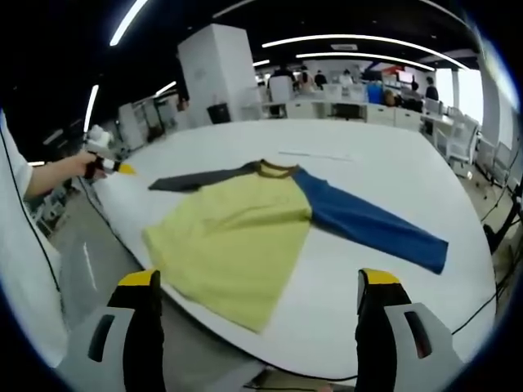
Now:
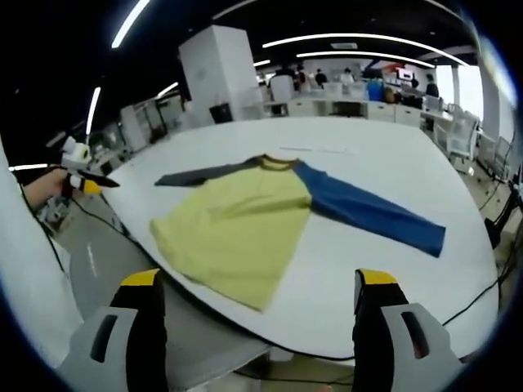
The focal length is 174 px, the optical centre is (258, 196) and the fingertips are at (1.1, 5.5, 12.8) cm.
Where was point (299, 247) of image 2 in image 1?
[298, 263]
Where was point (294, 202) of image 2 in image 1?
[293, 215]
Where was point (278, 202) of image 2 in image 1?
[276, 213]
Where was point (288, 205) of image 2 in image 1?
[287, 217]
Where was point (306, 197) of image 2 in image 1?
[306, 209]
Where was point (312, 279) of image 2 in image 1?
[311, 299]
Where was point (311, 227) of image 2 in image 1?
[311, 242]
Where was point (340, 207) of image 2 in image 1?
[342, 220]
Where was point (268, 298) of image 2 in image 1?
[265, 318]
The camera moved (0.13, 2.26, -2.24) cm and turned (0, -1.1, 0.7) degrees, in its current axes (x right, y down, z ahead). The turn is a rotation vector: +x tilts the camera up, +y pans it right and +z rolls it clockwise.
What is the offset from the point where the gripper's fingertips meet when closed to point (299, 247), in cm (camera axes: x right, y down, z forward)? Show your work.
In image 1: (298, 263)
Lens distortion: too large to triangulate
Depth by eye ≈ 27.8 cm
Right of the camera ≈ 6.9 cm
Down from the camera ≈ 8.5 cm
From the fingertips = (right, down, depth) - fingertips = (6.9, 8.5, 27.8) - (1.1, 5.5, 12.8) = (5.8, 3.0, 15.0) cm
Between the fingers? no
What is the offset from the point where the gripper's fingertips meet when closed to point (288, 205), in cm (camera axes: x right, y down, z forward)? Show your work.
In image 1: (287, 217)
Lens distortion: small
Without the rotation = (287, 217) rotated by (0, 1.1, -0.7) degrees = (291, 217)
Shift in y = 217 - 205 = 12 px
Pixels from centre = 217 - 196 = 21 px
Depth = (focal length × move down - pixels from centre × move ahead) / shift = (174 × 2.26 - 21 × (-2.24)) / 12 = (393.24 - (-47.04)) / 12 = 440.28 / 12 = 36.7 cm
Right of the camera ≈ 6.5 cm
Down from the camera ≈ 1.9 cm
From the fingertips = (right, down, depth) - fingertips = (6.5, 1.9, 36.7) - (1.1, 5.5, 12.8) = (5.4, -3.6, 23.9) cm
Between the fingers? no
